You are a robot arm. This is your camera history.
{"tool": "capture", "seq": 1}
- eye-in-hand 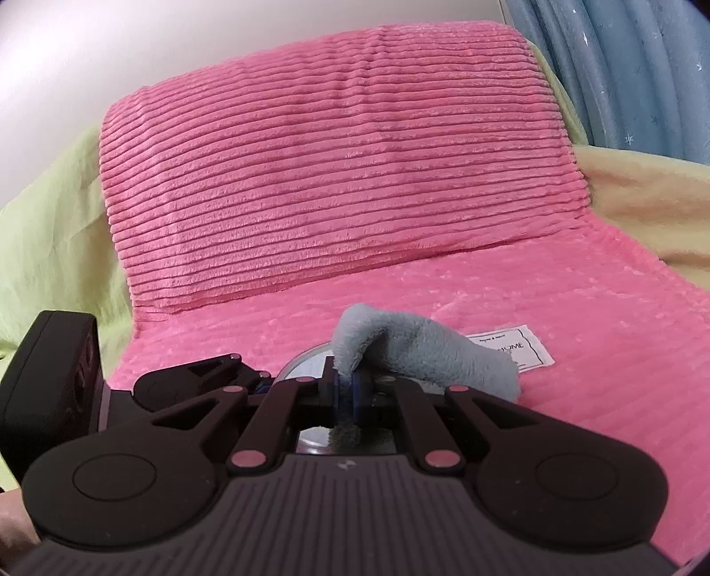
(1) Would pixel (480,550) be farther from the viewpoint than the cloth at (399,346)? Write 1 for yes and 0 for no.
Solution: 0
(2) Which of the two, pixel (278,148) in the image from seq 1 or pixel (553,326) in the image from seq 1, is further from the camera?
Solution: pixel (278,148) in the image from seq 1
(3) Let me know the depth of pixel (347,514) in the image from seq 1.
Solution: 1.6 inches
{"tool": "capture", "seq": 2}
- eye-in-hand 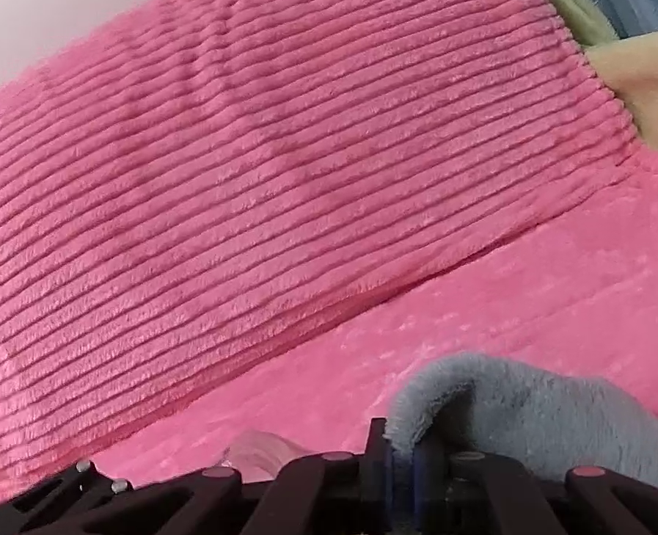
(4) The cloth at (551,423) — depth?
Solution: 4.5 inches
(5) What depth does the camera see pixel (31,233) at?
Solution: 19.7 inches
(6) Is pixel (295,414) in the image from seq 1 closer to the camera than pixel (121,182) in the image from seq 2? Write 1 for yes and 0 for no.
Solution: 1
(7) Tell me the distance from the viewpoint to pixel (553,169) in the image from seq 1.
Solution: 17.3 inches
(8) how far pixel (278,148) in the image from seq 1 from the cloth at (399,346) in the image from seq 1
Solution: 16.4 inches
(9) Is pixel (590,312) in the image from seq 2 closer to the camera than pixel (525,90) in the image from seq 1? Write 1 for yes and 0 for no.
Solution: 1
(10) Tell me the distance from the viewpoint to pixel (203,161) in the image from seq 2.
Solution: 20.1 inches
